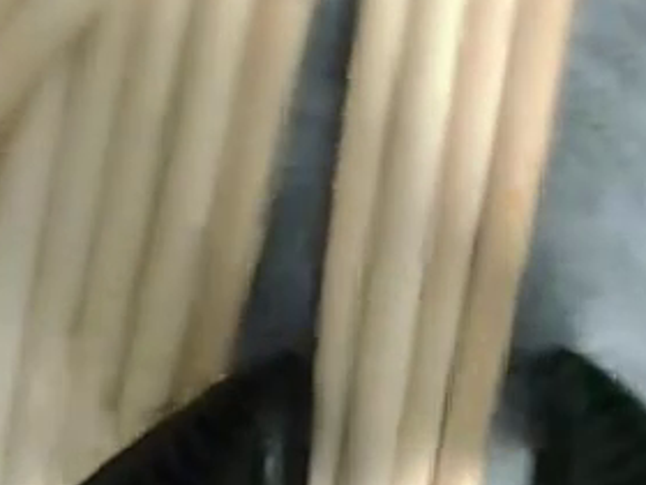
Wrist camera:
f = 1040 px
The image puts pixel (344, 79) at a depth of 10.6 centimetres.
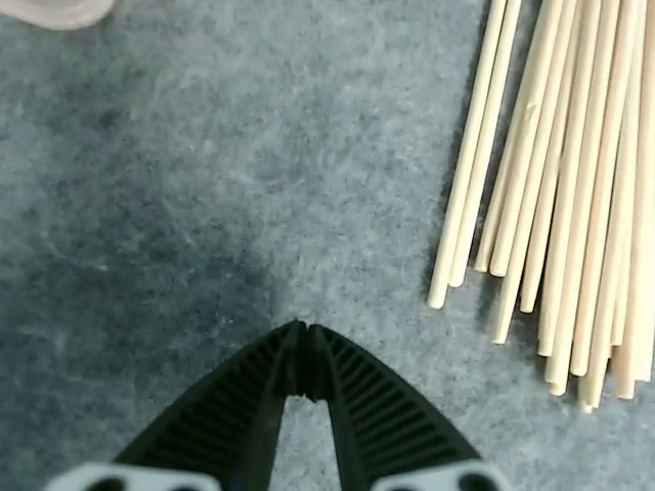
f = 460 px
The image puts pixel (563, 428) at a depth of 15.8 centimetres.
